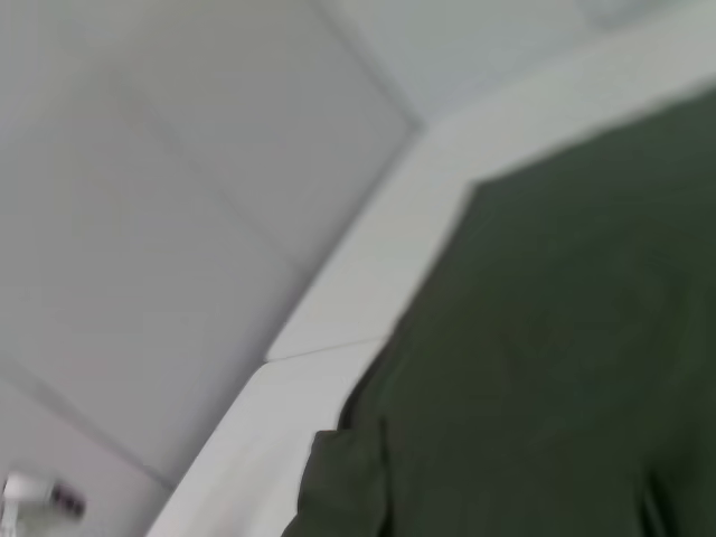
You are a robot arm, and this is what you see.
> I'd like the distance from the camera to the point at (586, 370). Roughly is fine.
47 cm
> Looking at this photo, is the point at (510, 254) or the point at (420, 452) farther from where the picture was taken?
the point at (510, 254)
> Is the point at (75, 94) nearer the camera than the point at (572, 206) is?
no
